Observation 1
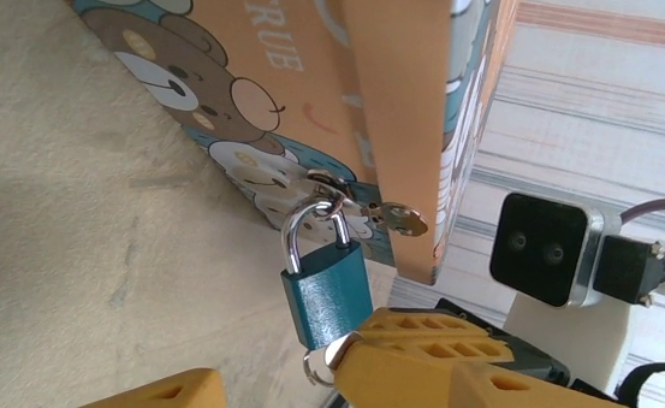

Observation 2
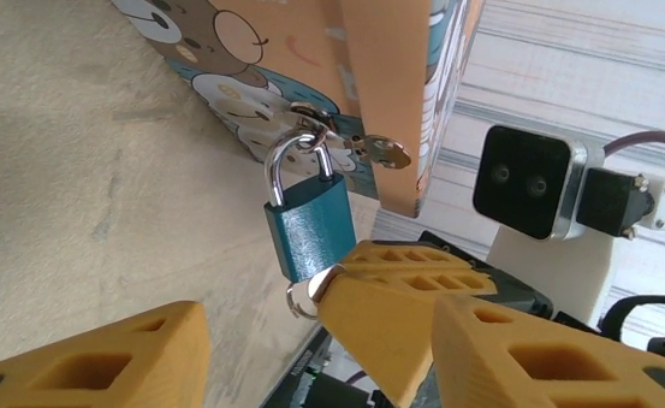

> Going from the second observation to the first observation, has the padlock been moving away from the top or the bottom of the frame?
The top.
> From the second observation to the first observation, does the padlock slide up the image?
No.
